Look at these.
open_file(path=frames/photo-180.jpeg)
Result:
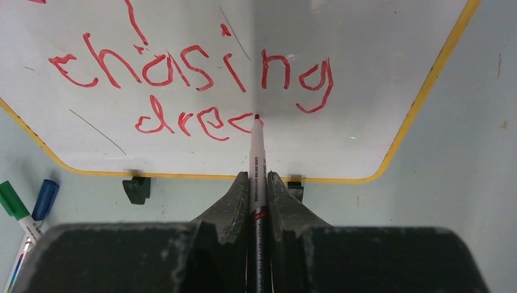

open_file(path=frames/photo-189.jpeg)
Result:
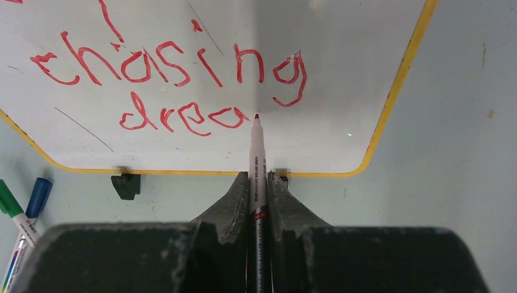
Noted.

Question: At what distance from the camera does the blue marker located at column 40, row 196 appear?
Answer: 27.5 cm

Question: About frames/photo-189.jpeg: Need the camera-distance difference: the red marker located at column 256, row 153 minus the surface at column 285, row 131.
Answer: -5.7 cm

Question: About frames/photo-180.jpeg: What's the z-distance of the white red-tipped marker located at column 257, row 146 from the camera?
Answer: 15.8 cm

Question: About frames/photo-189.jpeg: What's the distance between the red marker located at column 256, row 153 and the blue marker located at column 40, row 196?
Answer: 26.5 cm

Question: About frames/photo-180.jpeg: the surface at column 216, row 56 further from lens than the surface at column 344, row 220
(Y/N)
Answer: N

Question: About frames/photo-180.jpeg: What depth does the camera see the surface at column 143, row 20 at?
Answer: 14.2 cm

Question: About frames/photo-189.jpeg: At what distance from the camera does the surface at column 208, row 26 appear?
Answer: 15.0 cm

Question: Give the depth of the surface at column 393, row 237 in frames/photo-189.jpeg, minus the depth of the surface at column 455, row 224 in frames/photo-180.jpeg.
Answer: -22.1 cm

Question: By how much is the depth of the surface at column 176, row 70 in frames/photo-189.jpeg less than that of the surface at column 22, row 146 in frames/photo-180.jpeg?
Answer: 10.8 cm

